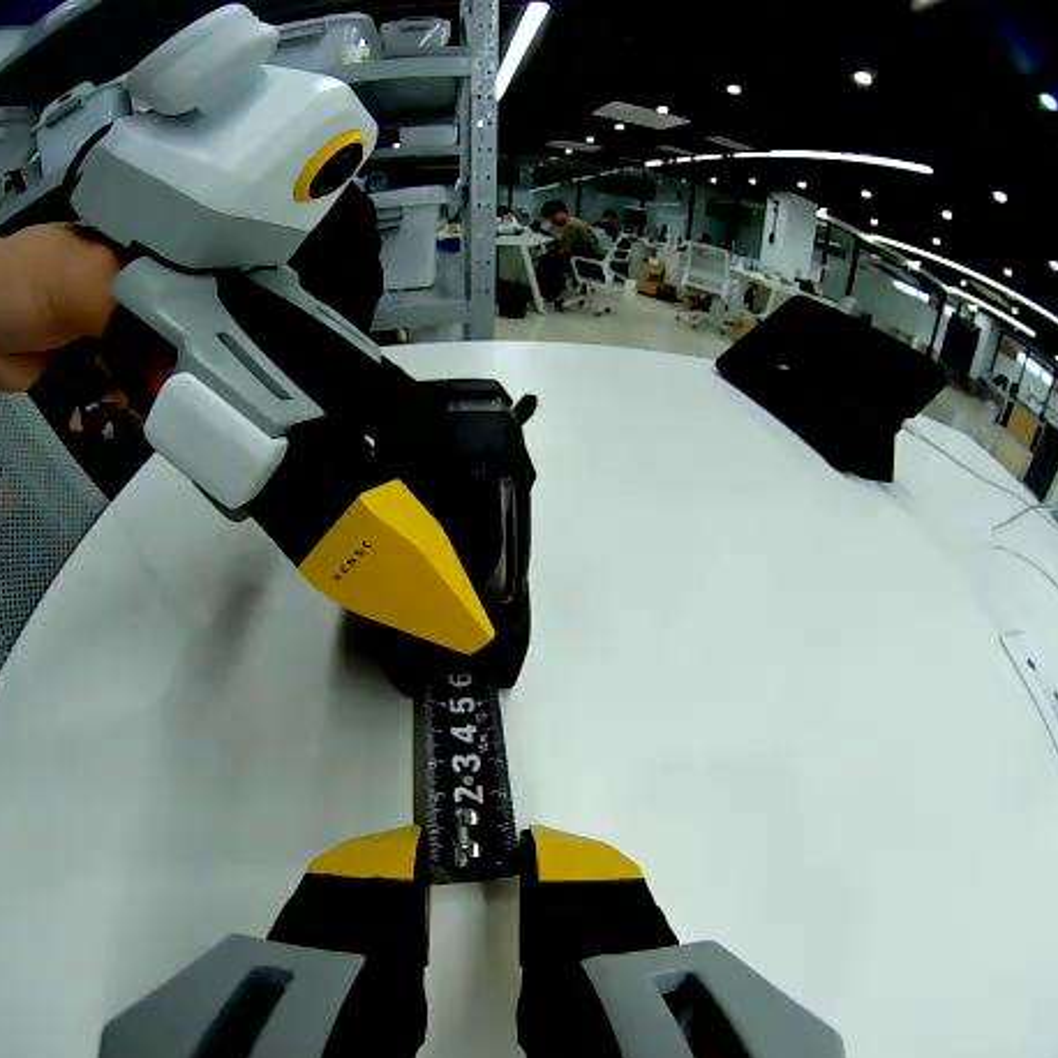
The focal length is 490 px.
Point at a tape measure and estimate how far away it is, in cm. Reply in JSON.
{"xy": [463, 791], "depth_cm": 11.7}
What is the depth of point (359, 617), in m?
0.20
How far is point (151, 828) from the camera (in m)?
0.12
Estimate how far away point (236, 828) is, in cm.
12.6
